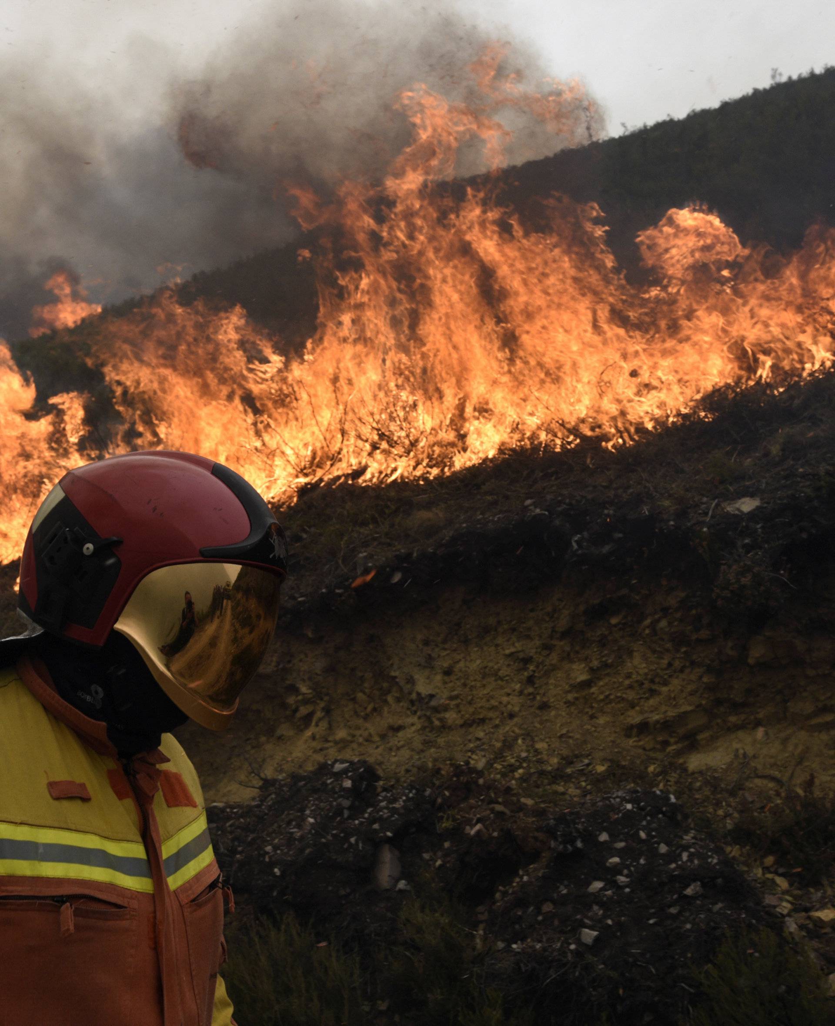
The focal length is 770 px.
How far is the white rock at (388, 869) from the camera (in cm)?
497.3
